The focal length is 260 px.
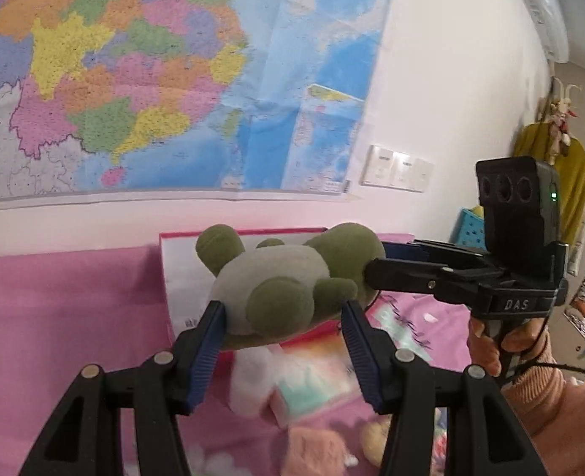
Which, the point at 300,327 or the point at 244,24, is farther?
the point at 244,24

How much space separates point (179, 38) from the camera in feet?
0.771

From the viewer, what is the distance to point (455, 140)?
23.45 inches

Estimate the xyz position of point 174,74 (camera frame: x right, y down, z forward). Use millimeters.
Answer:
(-150, -212, 262)

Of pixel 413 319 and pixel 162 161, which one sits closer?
pixel 162 161

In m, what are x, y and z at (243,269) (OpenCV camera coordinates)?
(-0.023, 0.015, 0.121)

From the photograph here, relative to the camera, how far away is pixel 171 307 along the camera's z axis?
0.255 m

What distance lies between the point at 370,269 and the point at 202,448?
0.821 feet

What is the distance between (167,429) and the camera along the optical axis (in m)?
0.045

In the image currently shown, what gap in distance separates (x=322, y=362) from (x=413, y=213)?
0.541 m

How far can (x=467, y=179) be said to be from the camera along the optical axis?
2.411ft

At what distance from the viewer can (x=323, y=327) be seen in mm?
310

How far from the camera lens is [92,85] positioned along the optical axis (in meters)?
0.212

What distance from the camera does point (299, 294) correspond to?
0.384ft

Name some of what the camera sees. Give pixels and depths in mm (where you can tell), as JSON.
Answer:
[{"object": "beige plush", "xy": [374, 436], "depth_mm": 220}, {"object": "green plush toy", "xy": [277, 280], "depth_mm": 119}, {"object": "white bottle", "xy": [252, 381], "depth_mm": 212}, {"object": "pink-covered table", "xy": [62, 314]}, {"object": "peach packet", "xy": [315, 453], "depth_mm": 206}, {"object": "wall map", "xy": [146, 81], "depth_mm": 248}]

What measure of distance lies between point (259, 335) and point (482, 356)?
0.185m

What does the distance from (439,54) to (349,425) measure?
0.729 meters

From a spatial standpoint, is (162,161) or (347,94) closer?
(162,161)
